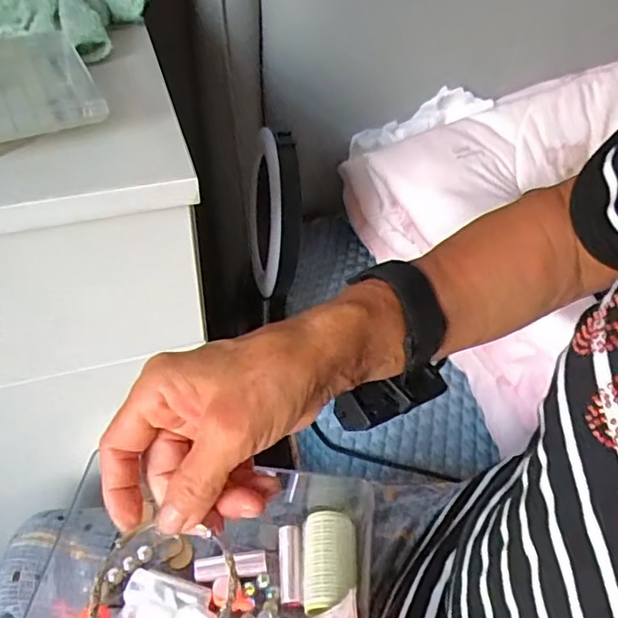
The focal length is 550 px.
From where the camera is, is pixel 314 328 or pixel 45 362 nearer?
pixel 314 328

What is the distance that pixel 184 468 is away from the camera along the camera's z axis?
0.244 metres

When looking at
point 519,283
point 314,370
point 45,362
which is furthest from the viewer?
point 45,362

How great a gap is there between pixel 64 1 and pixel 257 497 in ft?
1.213

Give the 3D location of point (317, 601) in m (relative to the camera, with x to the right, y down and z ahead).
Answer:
(0.005, 0.193, 0.371)

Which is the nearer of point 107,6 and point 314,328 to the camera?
point 314,328

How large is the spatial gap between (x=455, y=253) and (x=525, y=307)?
0.059 m

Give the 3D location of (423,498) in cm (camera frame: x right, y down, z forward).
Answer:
(9.1, 15.1, 45.2)

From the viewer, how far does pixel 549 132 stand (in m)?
0.603

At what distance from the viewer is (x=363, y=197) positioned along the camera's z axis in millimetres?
648

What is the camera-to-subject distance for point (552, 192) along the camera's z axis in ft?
1.208

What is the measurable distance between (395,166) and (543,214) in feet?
0.831

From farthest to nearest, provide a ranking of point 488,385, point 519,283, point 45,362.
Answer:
1. point 488,385
2. point 45,362
3. point 519,283

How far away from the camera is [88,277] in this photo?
336mm

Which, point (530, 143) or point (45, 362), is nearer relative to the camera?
point (45, 362)

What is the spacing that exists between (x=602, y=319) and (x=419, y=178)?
0.407 metres

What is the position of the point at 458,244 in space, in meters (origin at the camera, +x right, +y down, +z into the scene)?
(0.088, -0.038, 0.337)

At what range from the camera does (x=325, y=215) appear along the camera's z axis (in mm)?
776

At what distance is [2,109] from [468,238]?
0.283 meters

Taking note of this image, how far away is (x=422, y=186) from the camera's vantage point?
0.571 meters

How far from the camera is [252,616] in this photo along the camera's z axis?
1.238ft

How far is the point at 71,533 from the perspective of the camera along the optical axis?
16.69 inches

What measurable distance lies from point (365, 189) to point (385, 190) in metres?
0.039
